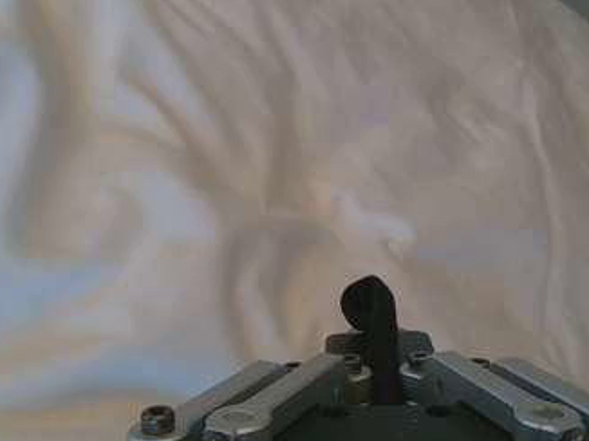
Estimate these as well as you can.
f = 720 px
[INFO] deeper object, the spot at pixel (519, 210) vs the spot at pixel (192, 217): the spot at pixel (519, 210)
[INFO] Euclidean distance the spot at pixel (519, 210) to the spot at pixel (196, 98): 8 inches
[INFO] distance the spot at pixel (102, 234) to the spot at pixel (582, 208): 15 inches
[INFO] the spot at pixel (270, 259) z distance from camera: 11 inches
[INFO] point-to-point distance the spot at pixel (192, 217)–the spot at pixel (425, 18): 19 inches
